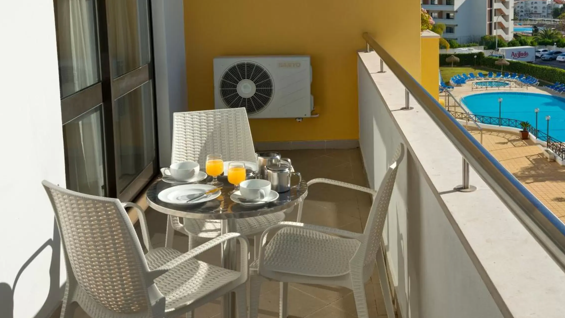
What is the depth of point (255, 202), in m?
2.408
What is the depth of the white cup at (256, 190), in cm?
243.2
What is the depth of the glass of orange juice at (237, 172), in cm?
257.2
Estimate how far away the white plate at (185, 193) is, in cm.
247.9
